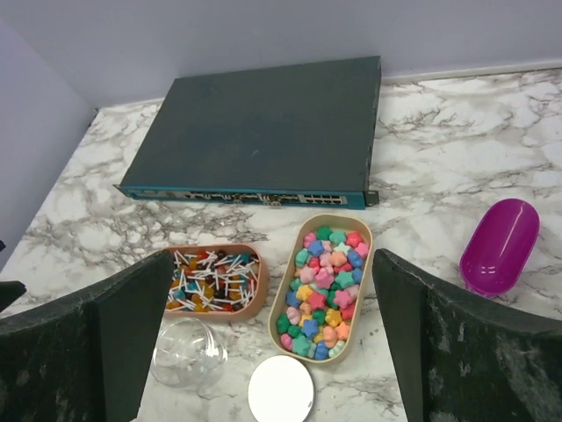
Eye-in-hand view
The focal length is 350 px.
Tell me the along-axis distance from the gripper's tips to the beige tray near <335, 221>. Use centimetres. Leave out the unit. 22.0
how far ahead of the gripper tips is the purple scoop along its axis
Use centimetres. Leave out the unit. 13.3
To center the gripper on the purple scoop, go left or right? right
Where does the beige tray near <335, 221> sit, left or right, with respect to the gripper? right
